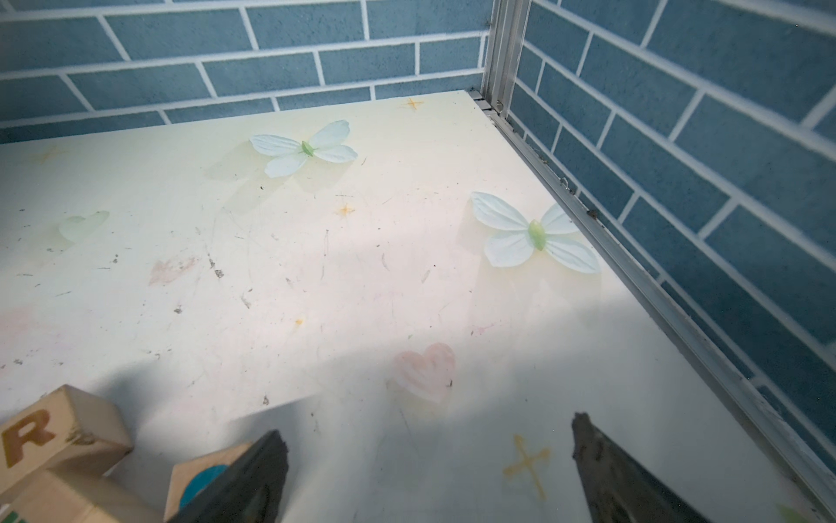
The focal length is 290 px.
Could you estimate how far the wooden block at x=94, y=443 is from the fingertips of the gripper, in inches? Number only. 5.9
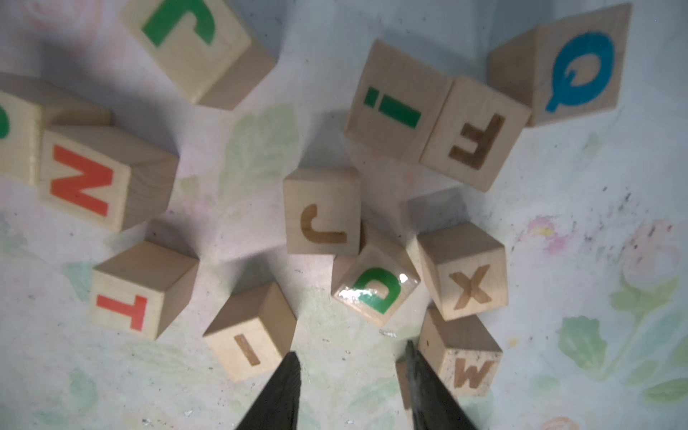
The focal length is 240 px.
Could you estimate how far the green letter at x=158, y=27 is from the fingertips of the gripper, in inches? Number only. 4.8
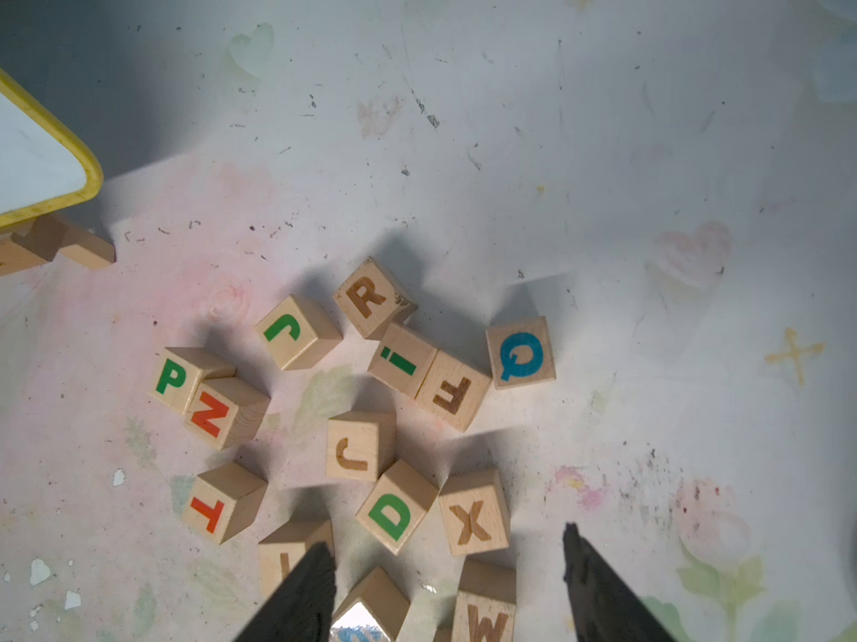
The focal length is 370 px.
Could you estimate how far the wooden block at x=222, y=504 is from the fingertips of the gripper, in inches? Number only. 6.9
